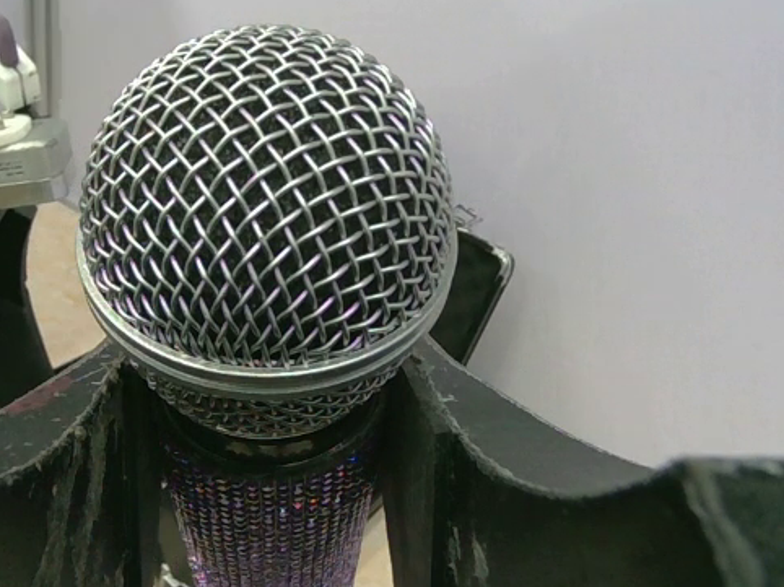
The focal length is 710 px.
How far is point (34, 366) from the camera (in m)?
0.355
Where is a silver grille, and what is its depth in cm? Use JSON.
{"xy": [269, 247], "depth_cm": 8.4}
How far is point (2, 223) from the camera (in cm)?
33.2
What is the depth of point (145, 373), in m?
0.097
